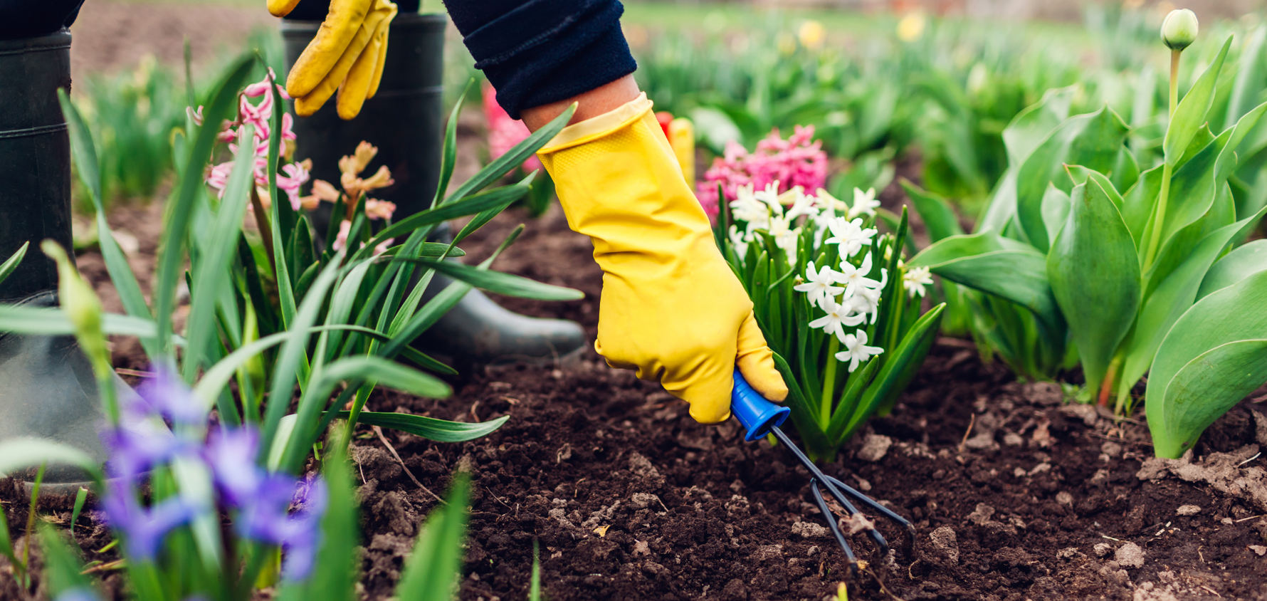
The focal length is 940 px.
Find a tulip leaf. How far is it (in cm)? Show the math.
Position in the image: (1095, 278)
Edge pixels: (1092, 179), (1097, 387)
Apparent size = sqrt((1097 - 1092)^2 + (387 - 179)^2) = 208 px
Real size: about 14.3 cm
Distance = focal length * real size / apparent size = 940 * 14.3 / 208 = 64.6 cm
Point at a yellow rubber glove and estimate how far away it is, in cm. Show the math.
Position in the image: (656, 264)
Edge pixels: (588, 119), (727, 416)
Apparent size = sqrt((727 - 588)^2 + (416 - 119)^2) = 328 px
Real size: about 20.4 cm
Distance = focal length * real size / apparent size = 940 * 20.4 / 328 = 58.5 cm
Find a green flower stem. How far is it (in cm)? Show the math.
Position in the image: (1164, 174)
Edge pixels: (1147, 270), (1180, 52)
Apparent size = sqrt((1180 - 1147)^2 + (270 - 52)^2) = 220 px
Real size: about 15.4 cm
Distance = focal length * real size / apparent size = 940 * 15.4 / 220 = 65.8 cm
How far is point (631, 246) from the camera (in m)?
0.587
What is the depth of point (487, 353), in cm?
83.8
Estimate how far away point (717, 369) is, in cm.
57.6
